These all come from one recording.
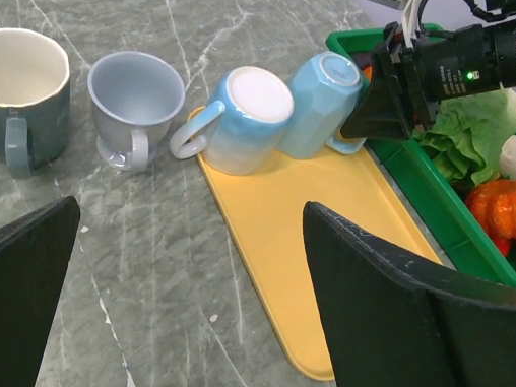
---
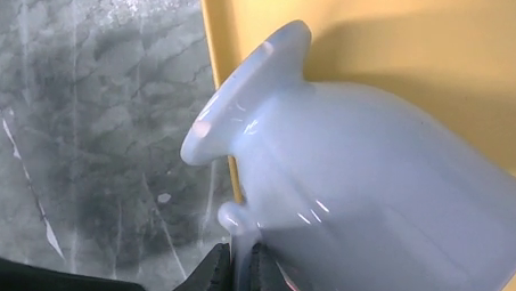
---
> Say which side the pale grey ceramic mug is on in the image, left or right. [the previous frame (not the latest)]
left
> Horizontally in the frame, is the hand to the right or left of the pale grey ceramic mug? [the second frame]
left
